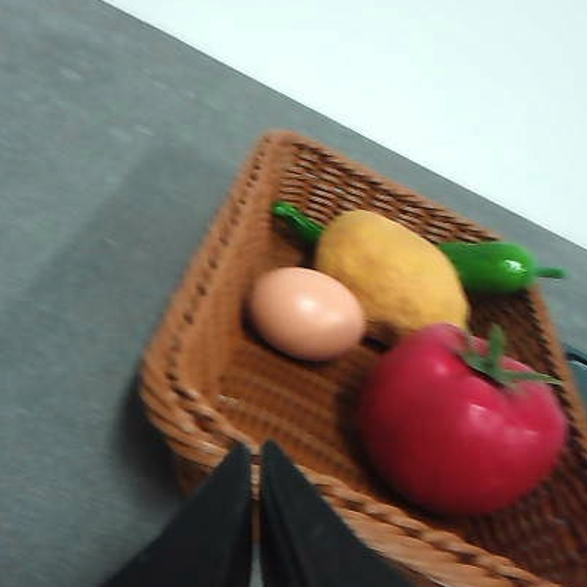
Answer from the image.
left or right from the gripper to the brown wicker basket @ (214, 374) ... left
the orange-yellow fruit L-R distance from jaws ... right by 0.07m
estimated depth of the green pepper ... 0.40m
tool tip to the orange-yellow fruit along axis ... 0.22m
tool tip to the egg ... 0.19m
the green pepper sideways correction ... right by 0.14m
lateral move to align with the glossy red tomato ... right by 0.08m
